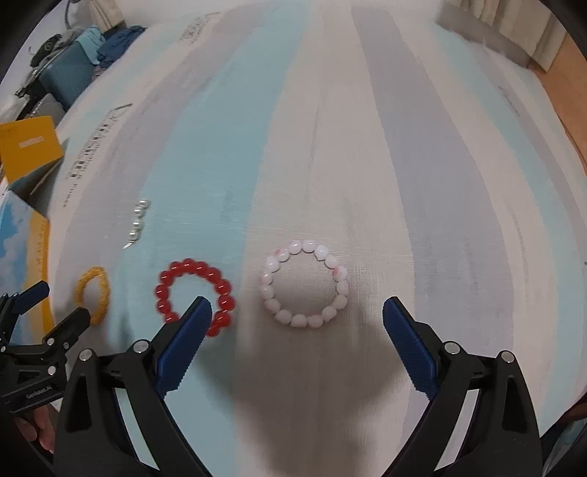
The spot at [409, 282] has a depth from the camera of 18.1 cm.
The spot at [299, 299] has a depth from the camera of 17.7 cm.
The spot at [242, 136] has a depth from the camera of 25.0 cm.
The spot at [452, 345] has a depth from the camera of 6.6 cm.
